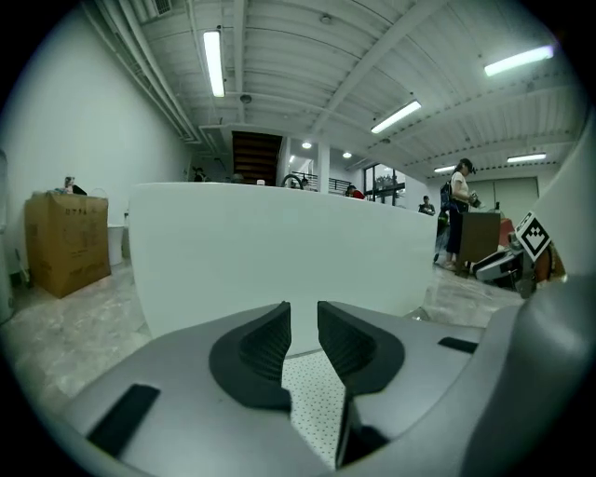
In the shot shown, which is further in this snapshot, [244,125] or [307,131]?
[307,131]

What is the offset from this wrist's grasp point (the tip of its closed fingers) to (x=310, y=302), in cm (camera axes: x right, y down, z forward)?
(2.5, 15.7, 31.0)

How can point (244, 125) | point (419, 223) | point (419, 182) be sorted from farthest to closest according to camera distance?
point (419, 182)
point (244, 125)
point (419, 223)

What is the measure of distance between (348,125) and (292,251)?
3675mm

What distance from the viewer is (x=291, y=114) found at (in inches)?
97.03

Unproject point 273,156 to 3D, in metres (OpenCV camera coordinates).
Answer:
(-0.748, -2.242, 3.595)

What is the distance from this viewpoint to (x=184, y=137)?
2.393m

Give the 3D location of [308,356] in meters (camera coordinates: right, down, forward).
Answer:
(0.032, 0.453, 0.432)

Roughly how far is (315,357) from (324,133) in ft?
13.437

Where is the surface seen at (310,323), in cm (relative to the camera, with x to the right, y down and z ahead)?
(3.6, 29.8, 43.1)

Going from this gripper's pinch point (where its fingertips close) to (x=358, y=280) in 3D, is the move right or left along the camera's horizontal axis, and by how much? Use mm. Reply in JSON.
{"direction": "right", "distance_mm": 199}

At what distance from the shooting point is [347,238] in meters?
0.434

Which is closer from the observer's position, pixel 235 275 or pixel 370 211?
pixel 235 275

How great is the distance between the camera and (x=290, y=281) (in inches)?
15.37

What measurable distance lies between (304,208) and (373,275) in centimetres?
37.0

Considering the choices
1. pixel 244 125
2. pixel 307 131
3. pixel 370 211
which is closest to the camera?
pixel 370 211

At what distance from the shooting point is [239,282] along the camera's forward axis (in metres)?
0.348

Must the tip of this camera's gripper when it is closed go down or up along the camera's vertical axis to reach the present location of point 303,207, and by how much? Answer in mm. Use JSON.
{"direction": "up", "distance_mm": 132}

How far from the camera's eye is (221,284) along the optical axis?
1.092ft

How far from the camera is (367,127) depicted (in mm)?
2615

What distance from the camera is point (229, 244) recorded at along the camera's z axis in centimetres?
33.0

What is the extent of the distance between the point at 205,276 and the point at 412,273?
86.3 cm

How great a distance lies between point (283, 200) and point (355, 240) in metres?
0.263

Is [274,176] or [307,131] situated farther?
[274,176]

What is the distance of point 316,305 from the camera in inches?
16.81

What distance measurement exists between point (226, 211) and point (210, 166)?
5205 mm

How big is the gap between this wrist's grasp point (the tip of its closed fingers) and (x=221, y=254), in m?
0.299
